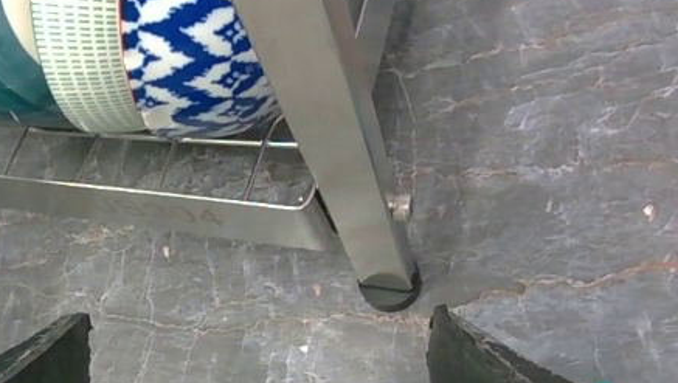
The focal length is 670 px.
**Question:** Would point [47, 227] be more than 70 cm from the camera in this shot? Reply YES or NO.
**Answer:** NO

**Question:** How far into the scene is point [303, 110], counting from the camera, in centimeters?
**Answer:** around 15.9 cm

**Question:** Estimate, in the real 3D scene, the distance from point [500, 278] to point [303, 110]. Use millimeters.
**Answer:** around 124 mm

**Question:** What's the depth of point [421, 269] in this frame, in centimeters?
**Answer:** around 25.9 cm

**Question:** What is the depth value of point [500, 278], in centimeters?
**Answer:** around 25.1 cm

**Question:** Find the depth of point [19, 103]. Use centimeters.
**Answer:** around 22.9 cm

